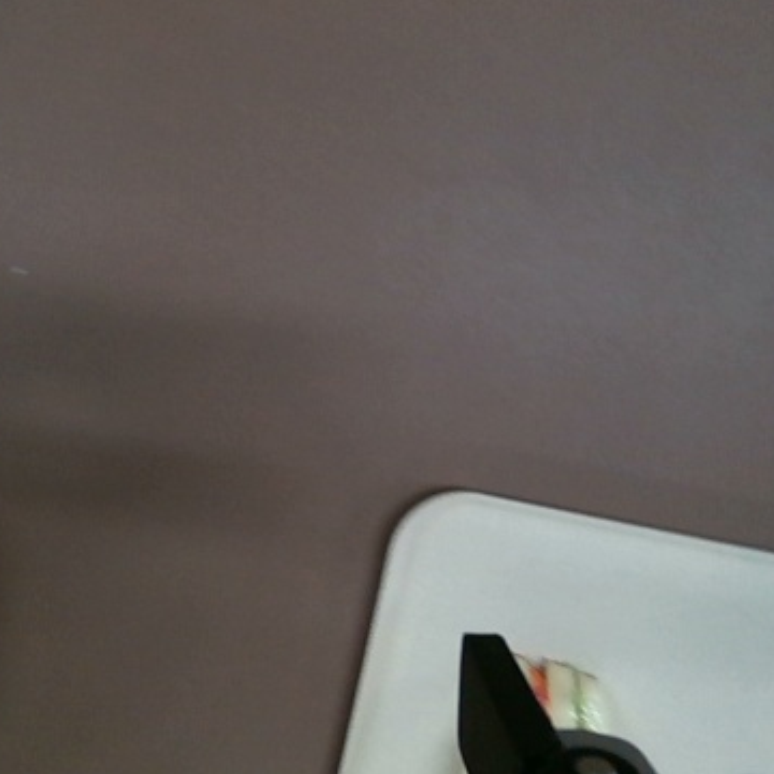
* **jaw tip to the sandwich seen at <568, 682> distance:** 28.8 cm
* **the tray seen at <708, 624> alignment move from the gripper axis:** right: 21.2 cm / down: 10.1 cm
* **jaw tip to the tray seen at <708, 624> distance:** 31.4 cm
